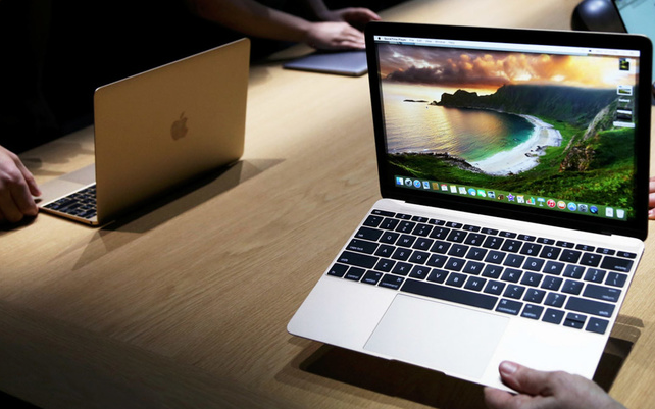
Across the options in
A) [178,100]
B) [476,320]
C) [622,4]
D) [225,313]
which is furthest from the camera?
[622,4]

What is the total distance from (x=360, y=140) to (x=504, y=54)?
26.7 inches

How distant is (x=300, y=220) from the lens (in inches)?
52.0

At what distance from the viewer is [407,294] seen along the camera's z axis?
971mm

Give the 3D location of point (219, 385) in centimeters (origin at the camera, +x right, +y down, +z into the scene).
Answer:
(-14, 23, 93)

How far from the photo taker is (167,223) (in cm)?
135

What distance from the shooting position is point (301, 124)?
5.78 ft

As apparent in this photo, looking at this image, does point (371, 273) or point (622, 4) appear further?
point (622, 4)

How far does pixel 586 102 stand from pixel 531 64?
0.28ft

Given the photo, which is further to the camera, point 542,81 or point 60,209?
point 60,209

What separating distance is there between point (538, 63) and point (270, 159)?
74 centimetres

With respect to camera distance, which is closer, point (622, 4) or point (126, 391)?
point (126, 391)

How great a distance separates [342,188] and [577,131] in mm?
552

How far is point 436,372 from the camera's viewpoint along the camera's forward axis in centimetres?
93

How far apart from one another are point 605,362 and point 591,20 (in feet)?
4.04

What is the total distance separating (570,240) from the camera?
0.99 meters

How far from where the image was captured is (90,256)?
4.13 ft

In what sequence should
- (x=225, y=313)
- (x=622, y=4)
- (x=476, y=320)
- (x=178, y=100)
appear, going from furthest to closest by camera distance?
(x=622, y=4) > (x=178, y=100) > (x=225, y=313) > (x=476, y=320)

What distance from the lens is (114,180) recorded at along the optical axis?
1310 millimetres

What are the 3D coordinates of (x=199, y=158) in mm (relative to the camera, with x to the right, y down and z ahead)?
(-257, -92, 1479)

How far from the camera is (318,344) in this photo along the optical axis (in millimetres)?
1007

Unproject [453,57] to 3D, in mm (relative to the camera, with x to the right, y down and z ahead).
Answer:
(175, -204, 1031)

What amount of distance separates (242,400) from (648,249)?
661 mm
